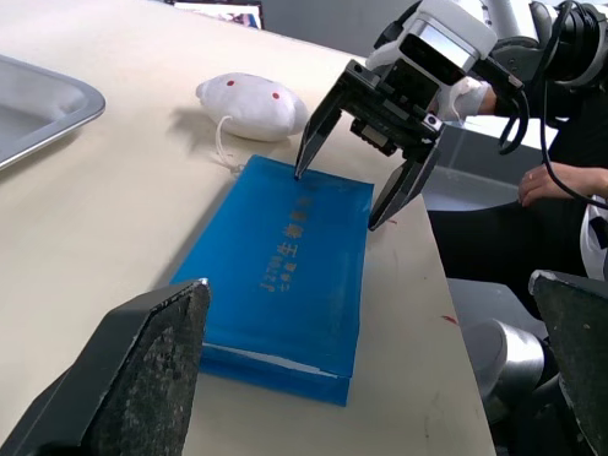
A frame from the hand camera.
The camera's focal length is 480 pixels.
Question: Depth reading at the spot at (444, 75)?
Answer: approx. 27.7 cm

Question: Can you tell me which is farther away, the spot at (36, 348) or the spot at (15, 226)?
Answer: the spot at (15, 226)

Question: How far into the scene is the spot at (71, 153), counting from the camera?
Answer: approx. 31.3 cm

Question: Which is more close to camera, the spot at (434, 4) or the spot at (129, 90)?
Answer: the spot at (434, 4)

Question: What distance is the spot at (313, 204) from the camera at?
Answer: approx. 29.6 cm

